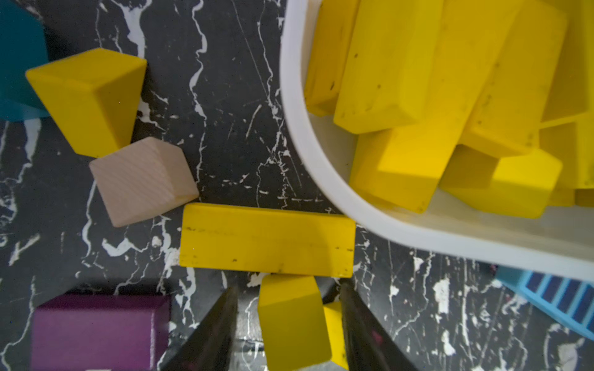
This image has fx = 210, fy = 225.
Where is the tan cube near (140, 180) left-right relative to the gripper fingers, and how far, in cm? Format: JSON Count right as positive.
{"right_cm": -6.4}
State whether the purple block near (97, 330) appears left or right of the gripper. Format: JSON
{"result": "left"}
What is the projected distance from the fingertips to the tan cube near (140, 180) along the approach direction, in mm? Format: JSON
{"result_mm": 17}
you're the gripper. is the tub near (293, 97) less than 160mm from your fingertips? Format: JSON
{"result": true}
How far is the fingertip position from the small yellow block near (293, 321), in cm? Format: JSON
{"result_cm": 1.1}
